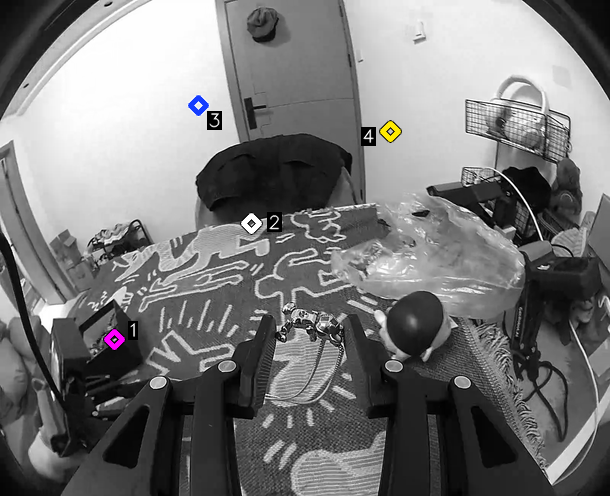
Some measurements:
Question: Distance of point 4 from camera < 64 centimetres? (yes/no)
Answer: No

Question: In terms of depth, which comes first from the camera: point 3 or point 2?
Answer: Point 2

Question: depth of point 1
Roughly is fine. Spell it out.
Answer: Twenty-four centimetres

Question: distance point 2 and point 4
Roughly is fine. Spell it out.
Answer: One hundred nine centimetres

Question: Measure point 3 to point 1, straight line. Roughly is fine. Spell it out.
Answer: One hundred sixty-five centimetres

